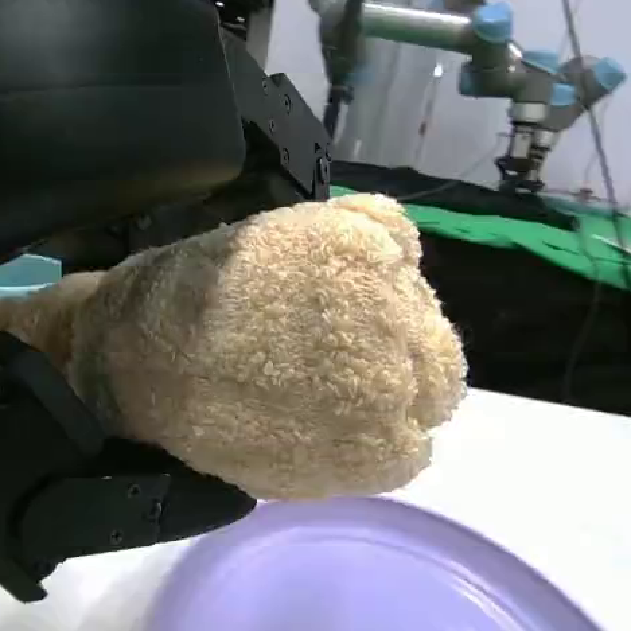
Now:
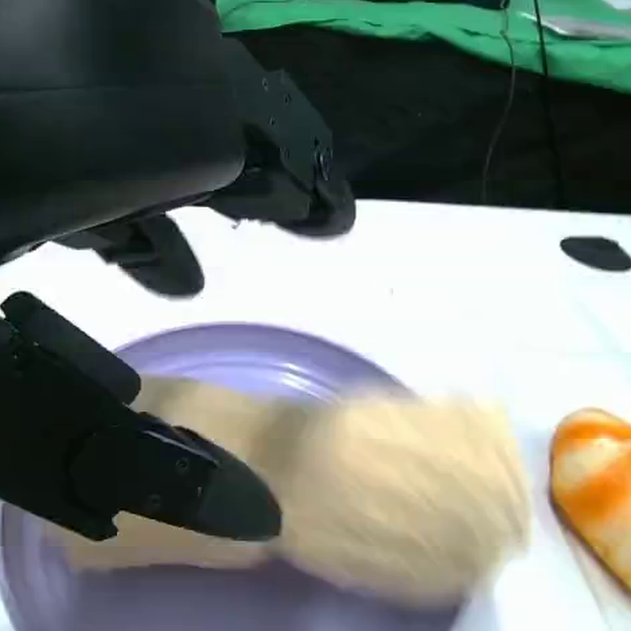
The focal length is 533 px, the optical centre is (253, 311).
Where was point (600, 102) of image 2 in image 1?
out of view
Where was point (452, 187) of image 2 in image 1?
[533, 386]
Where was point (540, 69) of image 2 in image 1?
[623, 285]
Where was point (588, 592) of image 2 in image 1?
out of view
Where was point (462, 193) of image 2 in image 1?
[543, 392]
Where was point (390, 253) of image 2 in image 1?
[501, 444]
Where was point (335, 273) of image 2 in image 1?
[448, 457]
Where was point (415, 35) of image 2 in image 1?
[501, 243]
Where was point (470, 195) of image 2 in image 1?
[551, 396]
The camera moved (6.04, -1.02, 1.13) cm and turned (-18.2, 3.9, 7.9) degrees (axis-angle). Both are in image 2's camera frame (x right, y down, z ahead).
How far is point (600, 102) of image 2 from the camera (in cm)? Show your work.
In image 1: out of view, so can't triangulate
Depth by eye ≈ 70.2 cm
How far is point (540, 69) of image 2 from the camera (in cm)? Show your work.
In image 1: (623, 285)
Lens distortion: too large to triangulate
Depth by eye ≈ 69.1 cm
